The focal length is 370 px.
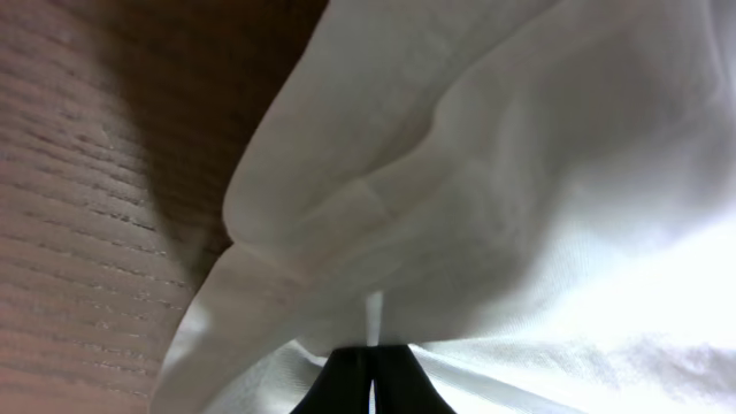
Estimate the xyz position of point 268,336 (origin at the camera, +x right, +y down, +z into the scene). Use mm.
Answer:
(-25, 31, 89)

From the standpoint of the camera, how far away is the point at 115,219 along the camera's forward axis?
0.069 meters

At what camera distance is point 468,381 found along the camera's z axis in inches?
4.56

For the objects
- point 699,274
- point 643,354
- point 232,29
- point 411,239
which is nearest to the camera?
point 232,29

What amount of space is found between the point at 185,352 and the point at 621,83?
0.112 meters

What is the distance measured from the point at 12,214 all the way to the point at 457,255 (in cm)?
8.6

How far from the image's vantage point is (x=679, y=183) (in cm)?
8.4

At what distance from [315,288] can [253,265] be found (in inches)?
0.57

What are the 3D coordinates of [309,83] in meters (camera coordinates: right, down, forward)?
(-0.010, -0.020, 0.061)

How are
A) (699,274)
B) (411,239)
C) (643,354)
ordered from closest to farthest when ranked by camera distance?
(411,239) < (699,274) < (643,354)

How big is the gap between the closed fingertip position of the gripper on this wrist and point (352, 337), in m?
0.015

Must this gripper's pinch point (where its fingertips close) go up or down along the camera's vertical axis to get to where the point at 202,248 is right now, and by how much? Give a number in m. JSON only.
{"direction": "up", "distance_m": 0.025}

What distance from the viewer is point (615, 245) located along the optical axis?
0.092 m

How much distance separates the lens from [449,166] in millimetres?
72

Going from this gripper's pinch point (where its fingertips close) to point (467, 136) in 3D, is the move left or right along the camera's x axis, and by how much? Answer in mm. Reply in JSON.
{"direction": "right", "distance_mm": 19}

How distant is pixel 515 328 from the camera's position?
10.3 centimetres

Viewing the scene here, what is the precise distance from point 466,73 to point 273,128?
34 mm

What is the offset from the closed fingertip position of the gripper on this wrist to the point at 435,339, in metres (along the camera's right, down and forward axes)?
(0.018, 0.002, 0.005)

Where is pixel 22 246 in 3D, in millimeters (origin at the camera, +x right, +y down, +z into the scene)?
(-65, 7, 69)

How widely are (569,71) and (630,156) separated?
0.026 meters

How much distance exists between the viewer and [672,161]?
8.0 centimetres

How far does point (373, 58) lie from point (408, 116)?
0.012 m

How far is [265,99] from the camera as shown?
0.201 ft

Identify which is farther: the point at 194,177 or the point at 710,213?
the point at 710,213

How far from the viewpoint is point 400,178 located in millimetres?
72

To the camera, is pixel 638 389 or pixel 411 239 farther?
pixel 638 389

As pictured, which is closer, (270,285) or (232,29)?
(232,29)
